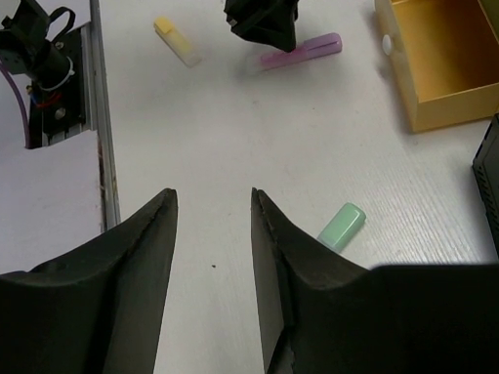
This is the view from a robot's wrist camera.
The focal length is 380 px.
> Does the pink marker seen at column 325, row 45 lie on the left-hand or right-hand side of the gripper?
The answer is right.
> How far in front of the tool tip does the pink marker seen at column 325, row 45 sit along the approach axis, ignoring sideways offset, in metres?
The pink marker seen at column 325, row 45: 0.314 metres.
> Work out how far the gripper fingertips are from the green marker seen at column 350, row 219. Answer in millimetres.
Close to 248 millimetres.
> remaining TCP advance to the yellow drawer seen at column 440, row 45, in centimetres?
About 28.2 centimetres, forward only.
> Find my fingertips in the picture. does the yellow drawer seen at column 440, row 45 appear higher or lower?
The yellow drawer seen at column 440, row 45 is higher in the picture.
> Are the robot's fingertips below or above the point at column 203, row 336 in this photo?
In the photo, the robot's fingertips are above the point at column 203, row 336.
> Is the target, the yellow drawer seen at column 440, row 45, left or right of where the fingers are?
I'd say right.
